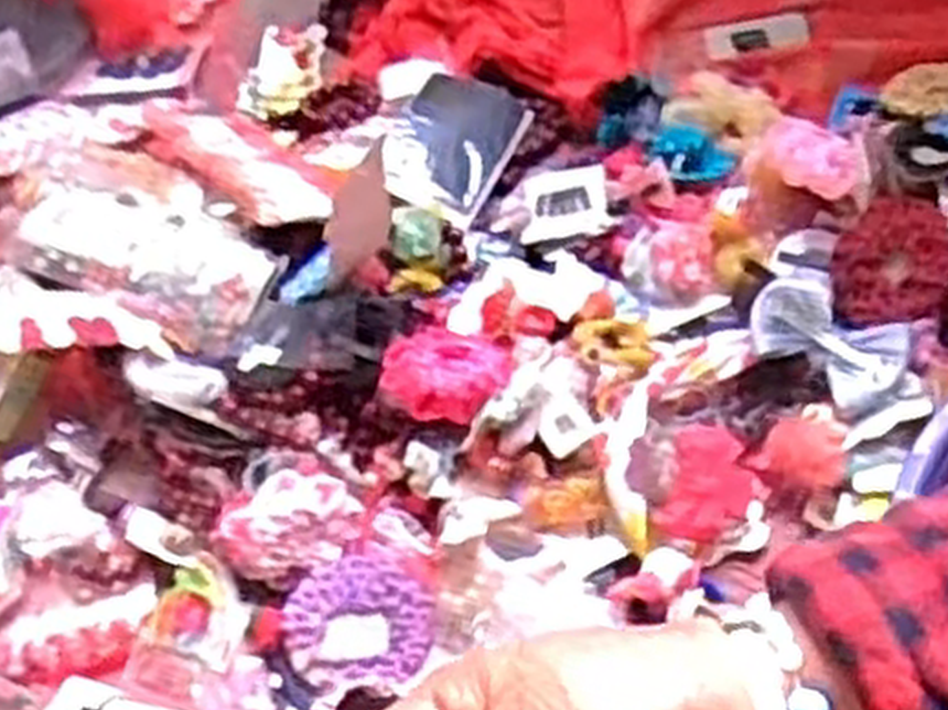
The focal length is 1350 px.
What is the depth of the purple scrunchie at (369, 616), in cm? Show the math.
Edge pixels: (281, 616), (437, 616)
True span: about 10.5 cm
Span in the image = 437 - 281 = 156 px
Depth = focal length * true span / span in the image = 1350 * 10.5 / 156 = 90.9 cm
